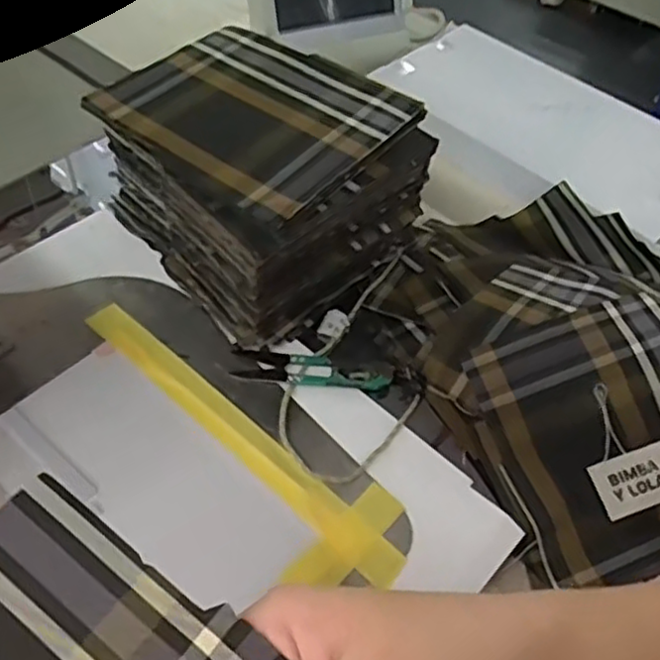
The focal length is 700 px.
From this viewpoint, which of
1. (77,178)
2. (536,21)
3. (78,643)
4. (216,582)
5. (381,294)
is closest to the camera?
(78,643)

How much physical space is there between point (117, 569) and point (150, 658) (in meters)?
0.029

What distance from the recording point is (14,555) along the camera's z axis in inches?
8.66

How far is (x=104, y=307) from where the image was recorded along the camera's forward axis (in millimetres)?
492

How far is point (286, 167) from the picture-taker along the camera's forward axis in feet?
1.363

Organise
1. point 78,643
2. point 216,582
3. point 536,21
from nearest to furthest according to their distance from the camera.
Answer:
point 78,643 < point 216,582 < point 536,21

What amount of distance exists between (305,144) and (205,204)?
0.244 ft

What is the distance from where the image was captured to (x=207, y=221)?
40.9cm

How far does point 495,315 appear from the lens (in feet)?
1.528

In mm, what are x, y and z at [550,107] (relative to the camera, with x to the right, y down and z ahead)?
(197, -199, 627)

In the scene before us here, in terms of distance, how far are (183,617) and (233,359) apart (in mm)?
256

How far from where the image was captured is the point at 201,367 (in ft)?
1.516

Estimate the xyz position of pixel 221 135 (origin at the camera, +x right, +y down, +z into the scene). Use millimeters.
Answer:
(-68, -121, 436)

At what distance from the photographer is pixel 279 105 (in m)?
0.451

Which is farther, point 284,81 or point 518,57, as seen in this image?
point 518,57

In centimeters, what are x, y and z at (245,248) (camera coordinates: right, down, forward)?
(-4.8, -4.6, 39.4)

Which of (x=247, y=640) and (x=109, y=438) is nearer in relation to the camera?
(x=247, y=640)

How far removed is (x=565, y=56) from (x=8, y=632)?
7.751 feet

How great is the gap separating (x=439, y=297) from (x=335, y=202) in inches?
4.61

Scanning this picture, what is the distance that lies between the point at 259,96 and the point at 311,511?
0.265 meters

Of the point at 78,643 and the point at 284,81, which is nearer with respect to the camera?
the point at 78,643

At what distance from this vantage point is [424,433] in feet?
1.457

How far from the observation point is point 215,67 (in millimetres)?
470
